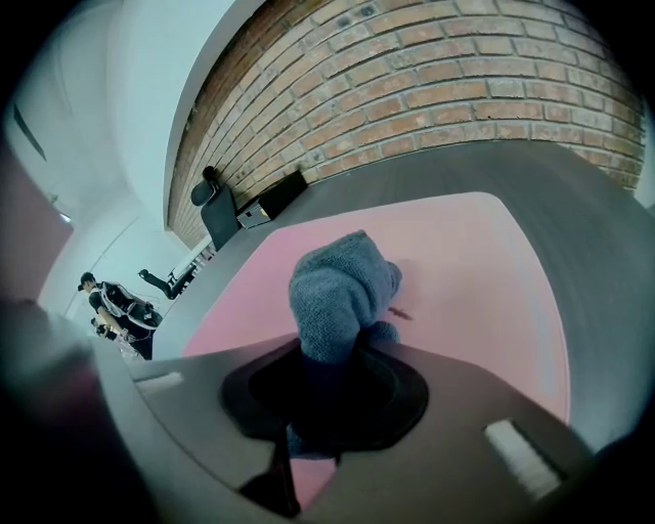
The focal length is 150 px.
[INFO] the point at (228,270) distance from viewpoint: 36.2cm
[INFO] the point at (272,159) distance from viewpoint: 59.7cm
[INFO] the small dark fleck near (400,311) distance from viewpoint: 11.3cm
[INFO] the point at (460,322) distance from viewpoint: 8.3cm
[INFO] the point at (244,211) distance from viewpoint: 57.4cm
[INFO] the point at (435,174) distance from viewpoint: 23.7cm
